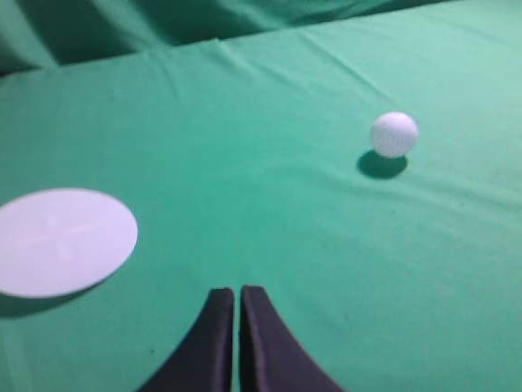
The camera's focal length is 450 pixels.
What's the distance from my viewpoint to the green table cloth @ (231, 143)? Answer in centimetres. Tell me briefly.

From the lens, the green table cloth @ (231, 143) is about 45 centimetres away.

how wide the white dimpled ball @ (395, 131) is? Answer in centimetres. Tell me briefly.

In reality, the white dimpled ball @ (395, 131) is 4 centimetres wide.

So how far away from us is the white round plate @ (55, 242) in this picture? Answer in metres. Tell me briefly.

In this image, the depth of the white round plate @ (55, 242) is roughly 0.34 metres.

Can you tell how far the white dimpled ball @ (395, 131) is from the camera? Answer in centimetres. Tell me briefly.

The white dimpled ball @ (395, 131) is at a depth of 38 centimetres.

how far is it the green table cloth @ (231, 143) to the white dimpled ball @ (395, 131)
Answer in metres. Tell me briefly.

Between the green table cloth @ (231, 143) and the white dimpled ball @ (395, 131), the distance is 0.16 metres.

